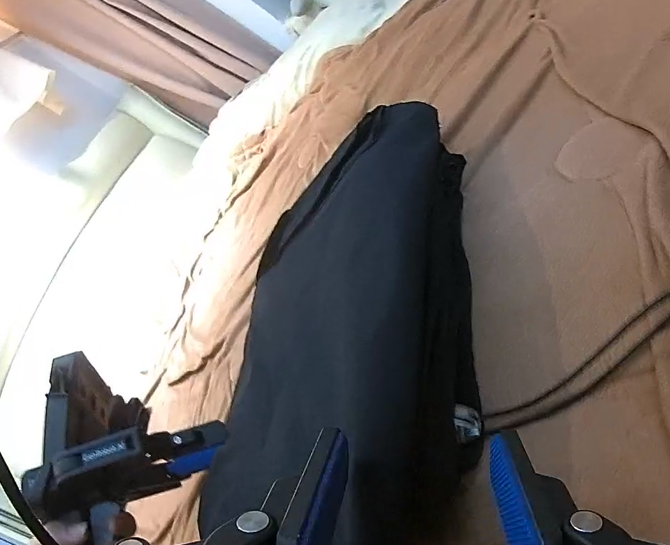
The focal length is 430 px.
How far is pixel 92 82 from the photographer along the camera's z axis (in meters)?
1.57

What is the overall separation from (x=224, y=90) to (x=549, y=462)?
1773 millimetres

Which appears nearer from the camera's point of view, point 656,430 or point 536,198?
point 656,430

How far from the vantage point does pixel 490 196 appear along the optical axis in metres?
0.24

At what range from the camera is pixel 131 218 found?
1440 mm

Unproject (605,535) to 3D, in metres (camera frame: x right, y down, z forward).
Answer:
(0.045, 0.044, 0.054)

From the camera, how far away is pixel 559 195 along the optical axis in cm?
19.8

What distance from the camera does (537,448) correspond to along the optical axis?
0.14 m

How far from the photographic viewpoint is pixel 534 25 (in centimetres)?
29.5

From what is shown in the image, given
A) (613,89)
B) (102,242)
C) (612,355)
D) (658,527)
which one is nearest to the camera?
(658,527)

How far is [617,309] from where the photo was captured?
14.5 cm

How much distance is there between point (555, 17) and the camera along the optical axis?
0.920 feet

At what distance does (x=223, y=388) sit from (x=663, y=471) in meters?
0.41

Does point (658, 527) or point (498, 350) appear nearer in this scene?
point (658, 527)

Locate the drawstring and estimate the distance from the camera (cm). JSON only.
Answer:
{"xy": [596, 359], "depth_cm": 14.3}

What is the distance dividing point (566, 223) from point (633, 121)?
0.228ft

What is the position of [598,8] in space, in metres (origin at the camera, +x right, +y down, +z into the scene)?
(0.179, -0.208, 0.242)

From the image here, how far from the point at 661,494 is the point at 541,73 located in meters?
0.26
